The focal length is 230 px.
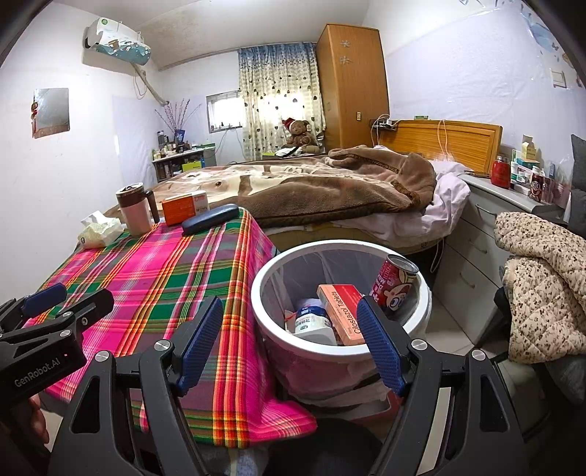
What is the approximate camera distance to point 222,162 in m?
2.778

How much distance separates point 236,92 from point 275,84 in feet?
1.687

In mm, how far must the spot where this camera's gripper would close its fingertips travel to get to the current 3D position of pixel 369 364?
137

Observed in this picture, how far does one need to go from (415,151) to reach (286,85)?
186.6 cm

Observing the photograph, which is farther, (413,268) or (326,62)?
(326,62)

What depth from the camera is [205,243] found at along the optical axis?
43.7cm

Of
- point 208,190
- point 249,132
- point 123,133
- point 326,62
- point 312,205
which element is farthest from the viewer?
point 249,132

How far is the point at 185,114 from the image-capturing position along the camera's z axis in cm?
242.4

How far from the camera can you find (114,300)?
0.919 feet

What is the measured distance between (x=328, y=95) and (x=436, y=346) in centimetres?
245.4

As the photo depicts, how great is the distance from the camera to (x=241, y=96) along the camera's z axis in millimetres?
2349

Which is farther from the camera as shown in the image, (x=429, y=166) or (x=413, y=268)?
(x=429, y=166)

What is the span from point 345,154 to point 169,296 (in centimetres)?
141.2

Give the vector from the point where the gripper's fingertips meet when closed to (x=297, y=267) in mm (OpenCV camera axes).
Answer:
(15, 6, 255)

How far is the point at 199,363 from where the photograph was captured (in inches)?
3.06

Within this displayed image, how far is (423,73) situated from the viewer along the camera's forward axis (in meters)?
1.101

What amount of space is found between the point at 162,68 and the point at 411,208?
11.051 feet

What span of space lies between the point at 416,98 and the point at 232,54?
91.19 inches

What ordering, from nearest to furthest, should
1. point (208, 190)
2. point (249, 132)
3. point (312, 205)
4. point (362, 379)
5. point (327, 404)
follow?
point (362, 379) < point (327, 404) < point (312, 205) < point (208, 190) < point (249, 132)

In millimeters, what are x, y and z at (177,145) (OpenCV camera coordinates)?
(-1414, -1247, 2458)

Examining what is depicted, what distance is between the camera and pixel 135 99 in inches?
67.44

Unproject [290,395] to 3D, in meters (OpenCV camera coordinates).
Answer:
(0.004, 0.197, 0.243)

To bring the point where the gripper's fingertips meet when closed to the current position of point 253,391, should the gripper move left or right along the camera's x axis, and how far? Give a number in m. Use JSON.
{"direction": "left", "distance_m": 0.034}

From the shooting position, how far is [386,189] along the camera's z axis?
0.733 m

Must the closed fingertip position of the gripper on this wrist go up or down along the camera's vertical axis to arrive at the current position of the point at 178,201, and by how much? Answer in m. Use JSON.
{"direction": "up", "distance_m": 0.142}

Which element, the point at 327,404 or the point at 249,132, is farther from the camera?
the point at 249,132

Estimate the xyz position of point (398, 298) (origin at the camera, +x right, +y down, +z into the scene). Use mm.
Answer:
(148, 74, 269)
